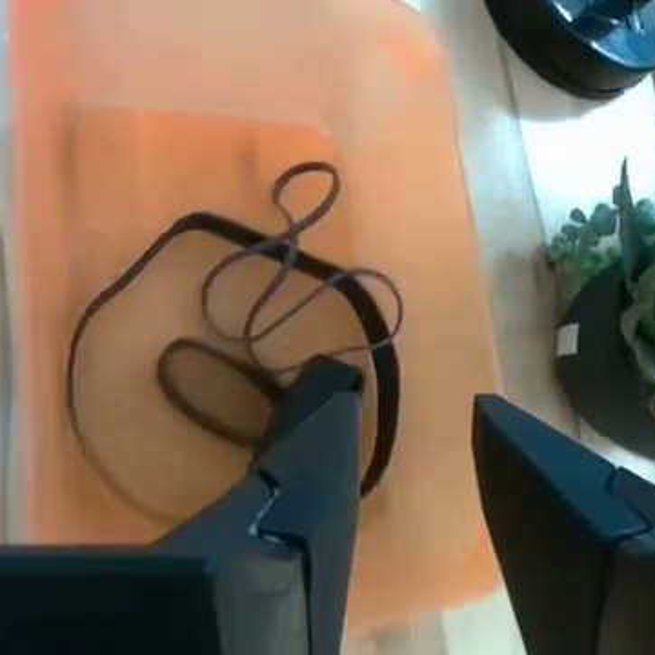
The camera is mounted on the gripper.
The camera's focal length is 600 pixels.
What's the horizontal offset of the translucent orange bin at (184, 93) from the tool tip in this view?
It's 8.3 centimeters to the left.
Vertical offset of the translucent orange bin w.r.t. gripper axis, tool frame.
Estimate: 5.9 centimeters up.
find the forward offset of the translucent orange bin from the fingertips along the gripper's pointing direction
Roughly 14.5 centimeters ahead of the tips.
